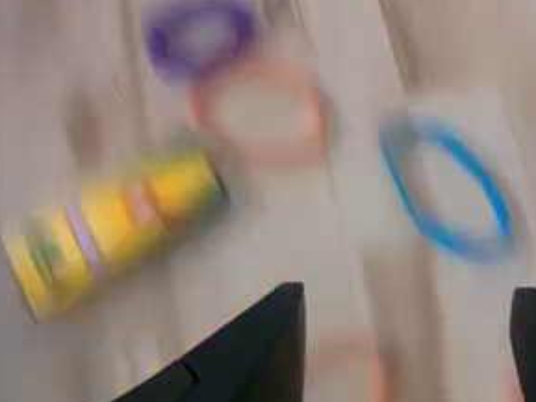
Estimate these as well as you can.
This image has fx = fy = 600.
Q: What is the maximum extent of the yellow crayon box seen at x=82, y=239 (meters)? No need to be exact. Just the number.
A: 0.10
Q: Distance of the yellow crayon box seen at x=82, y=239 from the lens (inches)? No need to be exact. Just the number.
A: 10
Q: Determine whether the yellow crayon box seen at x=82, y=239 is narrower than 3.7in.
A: yes
